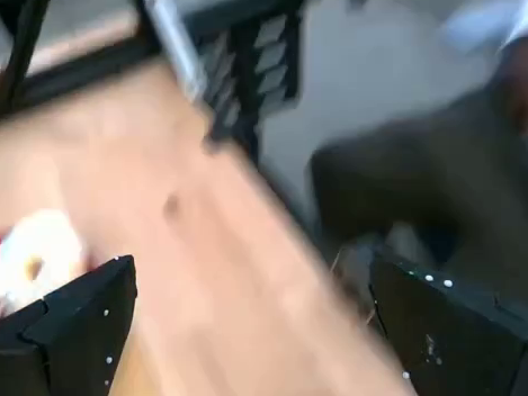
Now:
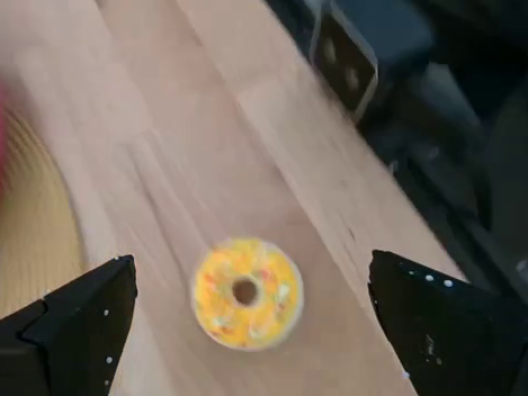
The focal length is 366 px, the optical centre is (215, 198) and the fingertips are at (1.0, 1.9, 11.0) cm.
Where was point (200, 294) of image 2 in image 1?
out of view
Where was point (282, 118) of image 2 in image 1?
[311, 320]
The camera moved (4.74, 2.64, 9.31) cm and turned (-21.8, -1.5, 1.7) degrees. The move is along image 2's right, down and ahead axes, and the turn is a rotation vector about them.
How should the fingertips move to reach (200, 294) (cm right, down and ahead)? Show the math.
In image 1: out of view, so can't triangulate
Depth ≈ 17.3 cm
Right of the camera = (x − centre x) × depth / focal length = (200 − 215) × 17.3 / 366 = -0.7 cm
Down from the camera = (y − centre y) × depth / focal length = (294 − 198) × 17.3 / 366 = 4.5 cm
Offset = (right, down, depth) − fingertips = (-0.7, 4.5, 17.3) − (1.0, 1.9, 11.0) = (-1.7, 2.6, 6.3) cm
Between the fingers? no
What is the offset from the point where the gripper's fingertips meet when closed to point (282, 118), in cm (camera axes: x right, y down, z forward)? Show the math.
In image 1: (311, 320)
Lens distortion: small
With the camera's turn undone = (311, 320) rotated by (21.8, 1.5, -1.7) degrees = (318, 174)
Disparity in y = 174 − 118 = 56 px
Pixels from centre = 174 − 198 = -24 px
Depth = (focal length × move down − pixels from centre × move ahead) / disparity = (366 × 2.64 − (-24) × 9.31) / 56 = (966.24 − (-223.44)) / 56 = 1189.68 / 56 = 21.2 cm
Right of the camera = (x − centre x) × depth / focal length = (282 − 215) × 21.2 / 366 = 3.9 cm
Down from the camera = (y − centre y) × depth / focal length = (118 − 198) × 21.2 / 366 = -4.6 cm
Offset = (right, down, depth) − fingertips = (3.9, -4.6, 21.2) − (1.0, 1.9, 11.0) = (2.9, -6.5, 10.2) cm
Between the fingers? no
